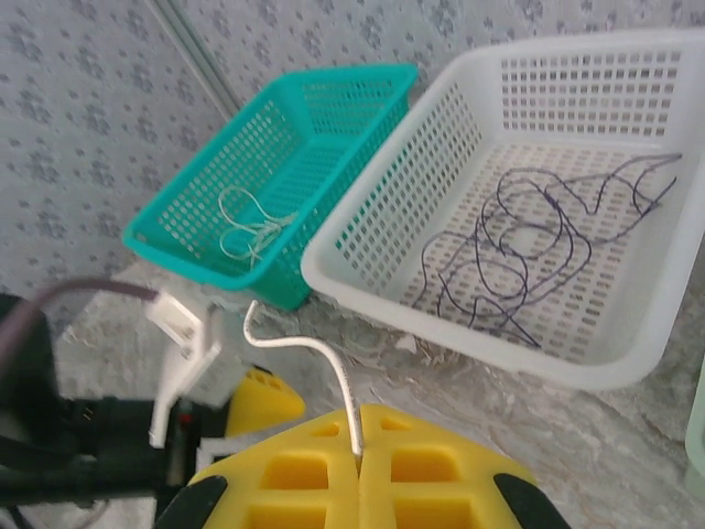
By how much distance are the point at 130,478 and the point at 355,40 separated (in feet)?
2.135

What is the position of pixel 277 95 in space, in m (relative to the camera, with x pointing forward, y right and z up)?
(0.645, -0.116, 0.255)

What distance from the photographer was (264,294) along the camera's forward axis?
1.414 feet

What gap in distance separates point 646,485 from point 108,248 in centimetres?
78.7

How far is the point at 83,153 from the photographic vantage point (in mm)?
685

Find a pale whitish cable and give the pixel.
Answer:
(326, 355)

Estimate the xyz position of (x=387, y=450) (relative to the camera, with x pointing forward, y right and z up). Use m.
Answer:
(0.071, 0.005, -0.031)

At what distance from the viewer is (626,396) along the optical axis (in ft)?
1.006

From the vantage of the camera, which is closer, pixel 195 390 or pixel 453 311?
pixel 195 390

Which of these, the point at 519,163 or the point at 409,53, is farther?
the point at 409,53

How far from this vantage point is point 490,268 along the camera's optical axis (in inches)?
16.16

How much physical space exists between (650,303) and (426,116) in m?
0.285

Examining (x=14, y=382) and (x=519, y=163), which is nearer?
(x=14, y=382)

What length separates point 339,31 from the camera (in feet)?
2.187

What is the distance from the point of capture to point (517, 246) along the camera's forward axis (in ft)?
1.358

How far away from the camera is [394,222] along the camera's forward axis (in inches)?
16.82

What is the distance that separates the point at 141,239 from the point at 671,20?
666mm

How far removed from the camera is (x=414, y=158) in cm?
44.3
